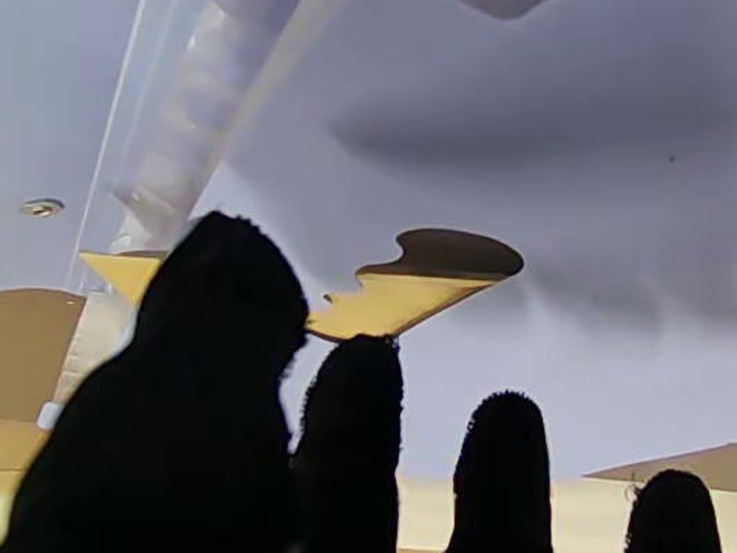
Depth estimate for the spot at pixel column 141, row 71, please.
About 169 mm from the camera.
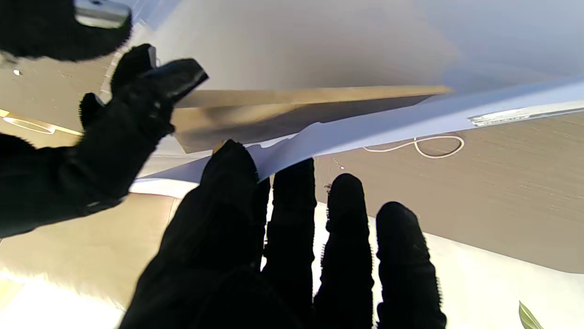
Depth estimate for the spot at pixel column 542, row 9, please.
About 156 mm from the camera.
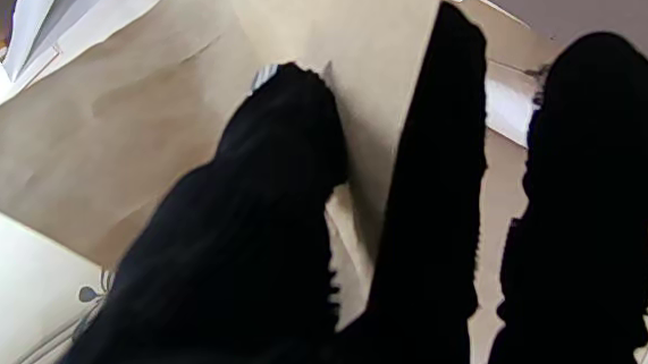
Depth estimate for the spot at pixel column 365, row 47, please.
About 112 mm from the camera.
